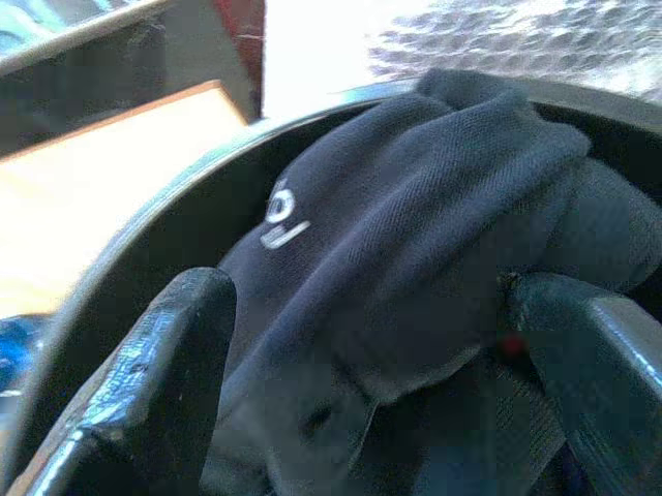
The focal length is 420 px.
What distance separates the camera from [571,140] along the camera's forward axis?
0.330 feet

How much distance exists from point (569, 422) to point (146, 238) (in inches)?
5.85

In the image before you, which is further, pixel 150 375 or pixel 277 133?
pixel 277 133

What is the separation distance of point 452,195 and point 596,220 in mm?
36

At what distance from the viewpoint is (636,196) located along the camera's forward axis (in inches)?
4.08

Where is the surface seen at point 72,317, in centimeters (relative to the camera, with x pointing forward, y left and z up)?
(15.0, 9.5, -2.6)

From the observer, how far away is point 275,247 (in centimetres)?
12.4

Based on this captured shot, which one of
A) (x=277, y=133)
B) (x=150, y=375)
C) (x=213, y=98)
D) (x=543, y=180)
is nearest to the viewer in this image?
(x=150, y=375)

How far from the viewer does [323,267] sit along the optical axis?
4.17 inches

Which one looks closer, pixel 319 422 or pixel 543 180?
pixel 543 180

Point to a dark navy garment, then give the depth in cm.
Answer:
[414, 217], 9.8 cm

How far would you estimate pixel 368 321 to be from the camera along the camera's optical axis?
0.339 ft

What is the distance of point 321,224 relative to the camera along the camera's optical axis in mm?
116

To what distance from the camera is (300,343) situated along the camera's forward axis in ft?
0.35

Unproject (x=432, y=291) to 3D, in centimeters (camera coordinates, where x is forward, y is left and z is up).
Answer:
(10.0, -2.3, -1.1)

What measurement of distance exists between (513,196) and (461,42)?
8.3 centimetres

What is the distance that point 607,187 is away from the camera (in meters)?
0.10

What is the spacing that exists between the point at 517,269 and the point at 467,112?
4.1 centimetres
